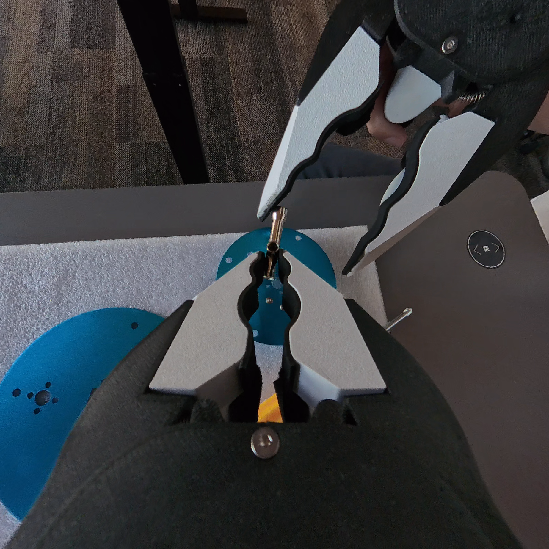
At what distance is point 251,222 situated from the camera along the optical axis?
0.187 m

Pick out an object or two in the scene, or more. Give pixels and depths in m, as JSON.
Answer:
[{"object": "small L-shaped metal socket wrench", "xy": [274, 243], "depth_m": 0.139}]

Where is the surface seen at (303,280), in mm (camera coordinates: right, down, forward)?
(13, 3, 106)

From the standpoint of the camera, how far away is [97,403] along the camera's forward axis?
0.061m

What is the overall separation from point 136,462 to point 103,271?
15.2 cm

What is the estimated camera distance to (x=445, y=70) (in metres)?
0.114

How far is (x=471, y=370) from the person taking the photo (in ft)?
0.581

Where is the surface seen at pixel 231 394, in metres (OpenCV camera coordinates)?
(-0.013, 0.036, 0.072)

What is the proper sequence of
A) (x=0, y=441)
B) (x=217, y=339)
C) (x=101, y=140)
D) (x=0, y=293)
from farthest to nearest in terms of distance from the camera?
(x=101, y=140), (x=0, y=293), (x=0, y=441), (x=217, y=339)

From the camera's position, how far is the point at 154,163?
96.5 cm

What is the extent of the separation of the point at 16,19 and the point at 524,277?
77.07 inches

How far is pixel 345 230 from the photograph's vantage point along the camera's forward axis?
0.632 feet

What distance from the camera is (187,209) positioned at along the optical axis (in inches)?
7.24

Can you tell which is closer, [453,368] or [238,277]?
[238,277]

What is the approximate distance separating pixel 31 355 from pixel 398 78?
0.878 ft

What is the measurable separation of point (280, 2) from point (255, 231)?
1827 mm

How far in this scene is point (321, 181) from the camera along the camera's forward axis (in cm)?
20.4

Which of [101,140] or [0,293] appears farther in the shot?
[101,140]
